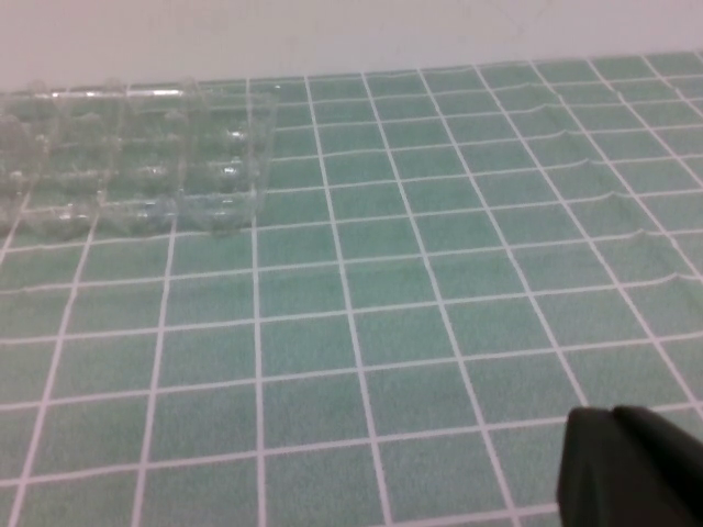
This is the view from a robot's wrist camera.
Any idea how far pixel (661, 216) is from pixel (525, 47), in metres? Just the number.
0.24
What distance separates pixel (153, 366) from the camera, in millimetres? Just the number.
315
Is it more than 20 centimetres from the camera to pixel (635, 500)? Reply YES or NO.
NO.
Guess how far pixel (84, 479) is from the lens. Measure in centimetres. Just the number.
27
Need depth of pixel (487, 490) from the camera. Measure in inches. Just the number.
11
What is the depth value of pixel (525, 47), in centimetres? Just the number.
58
